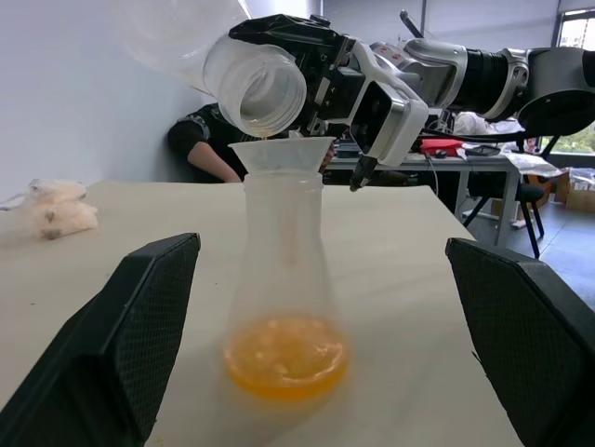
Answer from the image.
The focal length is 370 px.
Determine the length of the funnel at pixel 292,154. Answer in centimeters. A rough figure will do. Return JSON. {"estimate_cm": 4}
From where this photo was taken, how far away is the funnel at pixel 292,154 in centimeters? A rough figure will do. Return JSON. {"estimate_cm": 18}
